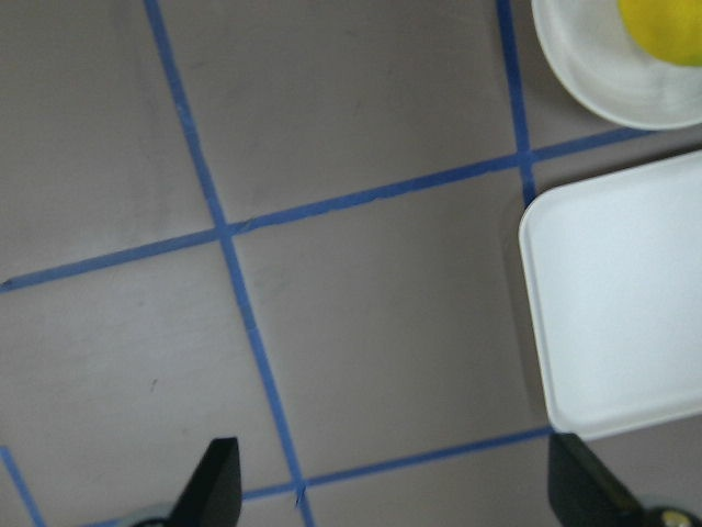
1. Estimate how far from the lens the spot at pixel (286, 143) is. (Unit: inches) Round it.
15
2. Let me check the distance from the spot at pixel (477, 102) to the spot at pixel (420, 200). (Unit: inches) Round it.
3
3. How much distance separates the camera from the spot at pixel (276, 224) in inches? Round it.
16
